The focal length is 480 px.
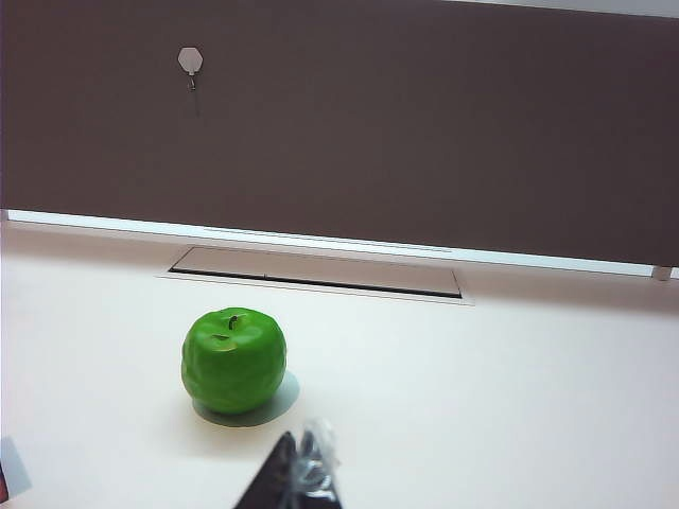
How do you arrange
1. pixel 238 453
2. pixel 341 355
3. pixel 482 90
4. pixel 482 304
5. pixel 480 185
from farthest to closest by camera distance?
pixel 480 185 → pixel 482 90 → pixel 482 304 → pixel 341 355 → pixel 238 453

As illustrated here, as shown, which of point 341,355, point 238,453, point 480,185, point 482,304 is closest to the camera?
point 238,453

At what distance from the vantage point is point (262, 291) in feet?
1.898

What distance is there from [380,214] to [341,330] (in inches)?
9.64

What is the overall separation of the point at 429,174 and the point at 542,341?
276 mm

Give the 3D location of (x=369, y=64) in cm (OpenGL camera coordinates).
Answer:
(3.1, 24.4, -62.4)

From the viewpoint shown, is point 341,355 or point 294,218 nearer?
point 341,355

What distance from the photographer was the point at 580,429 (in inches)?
15.20

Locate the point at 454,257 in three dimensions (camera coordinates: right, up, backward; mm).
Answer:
(164, -6, -724)

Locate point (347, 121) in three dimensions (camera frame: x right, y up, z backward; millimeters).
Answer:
(3, 178, -653)

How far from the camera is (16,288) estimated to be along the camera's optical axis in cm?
54.0

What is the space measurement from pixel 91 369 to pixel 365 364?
0.238 meters

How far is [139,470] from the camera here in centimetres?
31.7

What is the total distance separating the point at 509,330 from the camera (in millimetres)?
534

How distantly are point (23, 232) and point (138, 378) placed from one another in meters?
0.438

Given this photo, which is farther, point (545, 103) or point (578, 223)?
point (578, 223)

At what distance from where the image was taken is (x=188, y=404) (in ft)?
1.248

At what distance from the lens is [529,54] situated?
0.610m

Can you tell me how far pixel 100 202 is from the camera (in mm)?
716

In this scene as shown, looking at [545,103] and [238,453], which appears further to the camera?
[545,103]

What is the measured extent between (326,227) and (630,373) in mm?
419

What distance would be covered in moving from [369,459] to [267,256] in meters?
0.393

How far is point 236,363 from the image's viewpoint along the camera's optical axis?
1.122 ft
